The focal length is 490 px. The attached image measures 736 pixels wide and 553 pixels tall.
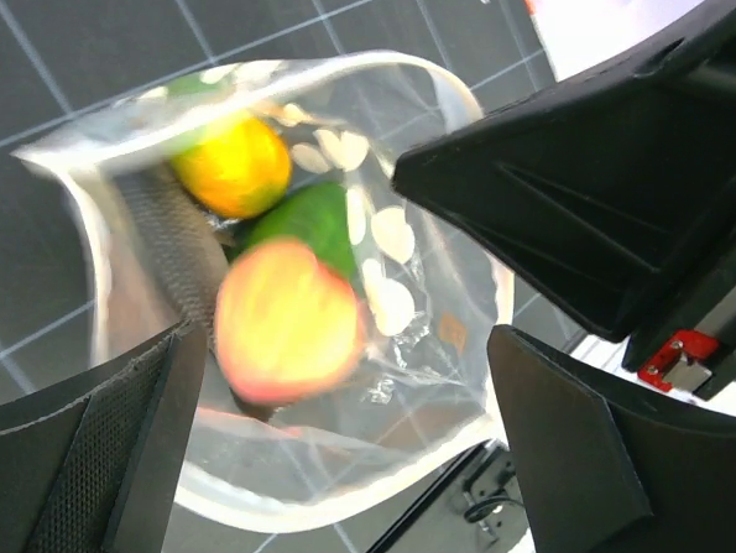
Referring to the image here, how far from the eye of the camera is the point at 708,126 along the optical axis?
0.310 ft

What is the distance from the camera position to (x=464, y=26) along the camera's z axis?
0.47 m

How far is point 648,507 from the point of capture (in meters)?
0.07

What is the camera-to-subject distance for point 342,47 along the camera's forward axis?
1.322 feet

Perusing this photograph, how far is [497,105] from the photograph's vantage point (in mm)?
489

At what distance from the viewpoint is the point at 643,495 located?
73 mm

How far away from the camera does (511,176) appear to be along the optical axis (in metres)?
0.13

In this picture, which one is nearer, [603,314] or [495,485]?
[603,314]

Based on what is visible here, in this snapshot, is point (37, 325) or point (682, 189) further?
point (37, 325)

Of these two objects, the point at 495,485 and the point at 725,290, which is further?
the point at 495,485

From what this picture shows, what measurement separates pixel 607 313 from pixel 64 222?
1.023 ft

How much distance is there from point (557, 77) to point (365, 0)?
0.24 metres

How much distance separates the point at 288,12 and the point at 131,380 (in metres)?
0.36

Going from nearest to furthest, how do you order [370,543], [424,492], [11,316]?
[11,316]
[370,543]
[424,492]

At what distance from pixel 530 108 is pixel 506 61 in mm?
429

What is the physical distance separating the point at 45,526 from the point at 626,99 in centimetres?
13.0

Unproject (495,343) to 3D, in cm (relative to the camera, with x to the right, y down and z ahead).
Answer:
(3.8, 2.0, 14.7)

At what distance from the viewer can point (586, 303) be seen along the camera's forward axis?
12.8 cm

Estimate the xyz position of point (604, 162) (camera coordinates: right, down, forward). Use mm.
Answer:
(55, -26, 113)

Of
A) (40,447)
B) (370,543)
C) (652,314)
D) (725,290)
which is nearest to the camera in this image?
(40,447)

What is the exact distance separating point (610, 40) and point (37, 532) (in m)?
0.64

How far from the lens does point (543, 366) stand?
110mm

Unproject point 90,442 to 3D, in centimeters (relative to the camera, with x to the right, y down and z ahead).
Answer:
(-4.8, 2.9, 8.3)
